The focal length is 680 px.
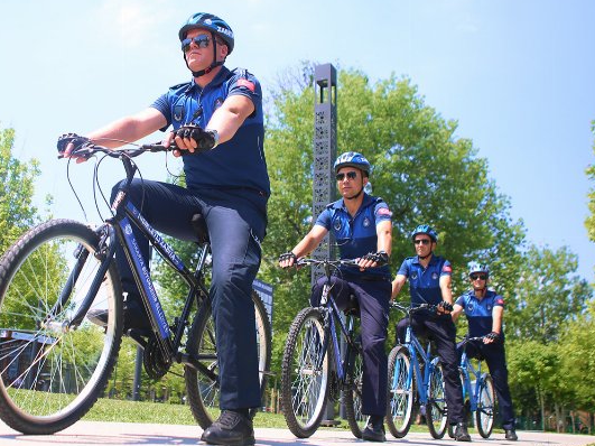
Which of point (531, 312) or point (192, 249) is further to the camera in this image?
point (531, 312)

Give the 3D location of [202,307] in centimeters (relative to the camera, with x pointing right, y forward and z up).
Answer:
(-57, 399, -50)

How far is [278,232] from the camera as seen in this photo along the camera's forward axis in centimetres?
2725

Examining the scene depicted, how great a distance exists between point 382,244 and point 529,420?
67.6 meters

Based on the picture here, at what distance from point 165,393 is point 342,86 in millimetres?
57637

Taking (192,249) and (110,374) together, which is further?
(192,249)

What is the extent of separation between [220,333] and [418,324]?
5.02 metres

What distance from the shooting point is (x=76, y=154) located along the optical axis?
3.44 m

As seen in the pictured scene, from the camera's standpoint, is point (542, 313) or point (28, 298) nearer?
point (28, 298)

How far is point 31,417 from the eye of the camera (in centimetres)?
303

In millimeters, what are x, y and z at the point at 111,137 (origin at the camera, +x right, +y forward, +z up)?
(-1130, 4052, 521)

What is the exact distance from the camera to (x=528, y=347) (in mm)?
55157

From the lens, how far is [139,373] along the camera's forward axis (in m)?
22.5

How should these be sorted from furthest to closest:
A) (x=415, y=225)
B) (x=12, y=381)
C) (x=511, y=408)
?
(x=415, y=225), (x=511, y=408), (x=12, y=381)

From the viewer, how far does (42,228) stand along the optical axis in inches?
124

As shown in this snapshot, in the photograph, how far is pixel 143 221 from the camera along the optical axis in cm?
368

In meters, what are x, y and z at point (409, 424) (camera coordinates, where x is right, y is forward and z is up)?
(1.26, 7.72, -2.28)

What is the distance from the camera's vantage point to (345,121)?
26332 millimetres

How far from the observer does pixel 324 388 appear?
5625mm

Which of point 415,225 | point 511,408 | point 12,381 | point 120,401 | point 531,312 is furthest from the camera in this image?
point 531,312

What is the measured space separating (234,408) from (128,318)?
2.42 ft

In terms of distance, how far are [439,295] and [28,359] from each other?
226 inches

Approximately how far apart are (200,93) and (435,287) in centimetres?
478
